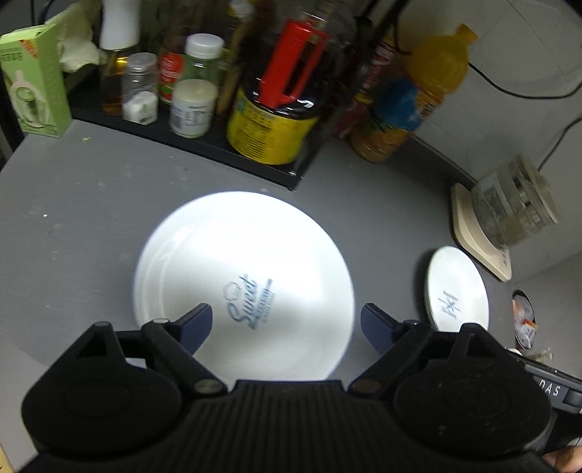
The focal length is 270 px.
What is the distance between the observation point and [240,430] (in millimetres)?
45

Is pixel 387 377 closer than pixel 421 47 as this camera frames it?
Yes

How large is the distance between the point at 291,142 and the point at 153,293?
0.702 ft

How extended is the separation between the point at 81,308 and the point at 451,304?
0.49m

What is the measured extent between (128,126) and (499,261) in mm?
714

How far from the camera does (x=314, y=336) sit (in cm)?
25.8

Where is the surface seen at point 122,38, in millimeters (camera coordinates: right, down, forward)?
(-190, -235, 199)

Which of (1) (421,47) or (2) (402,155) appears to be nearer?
(1) (421,47)

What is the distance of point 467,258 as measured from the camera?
0.39m

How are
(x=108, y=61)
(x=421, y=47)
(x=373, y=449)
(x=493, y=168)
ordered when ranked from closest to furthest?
(x=373, y=449)
(x=108, y=61)
(x=421, y=47)
(x=493, y=168)

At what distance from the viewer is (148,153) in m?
0.30

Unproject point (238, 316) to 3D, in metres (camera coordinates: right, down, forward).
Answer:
(-0.047, 0.071, 0.253)

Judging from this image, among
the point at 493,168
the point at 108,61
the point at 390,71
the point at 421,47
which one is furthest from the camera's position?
the point at 493,168

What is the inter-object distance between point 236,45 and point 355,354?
0.37 meters

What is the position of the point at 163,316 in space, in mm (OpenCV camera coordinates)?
(-111, 66, 219)

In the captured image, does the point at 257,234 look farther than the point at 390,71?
No

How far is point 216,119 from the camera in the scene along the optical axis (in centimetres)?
32.2

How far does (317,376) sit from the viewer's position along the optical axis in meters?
0.22

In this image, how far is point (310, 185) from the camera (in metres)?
0.37

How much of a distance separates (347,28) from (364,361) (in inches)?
13.93

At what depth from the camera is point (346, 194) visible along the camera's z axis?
38.8 centimetres

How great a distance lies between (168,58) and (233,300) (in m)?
0.29

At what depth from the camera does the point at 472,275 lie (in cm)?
38.9
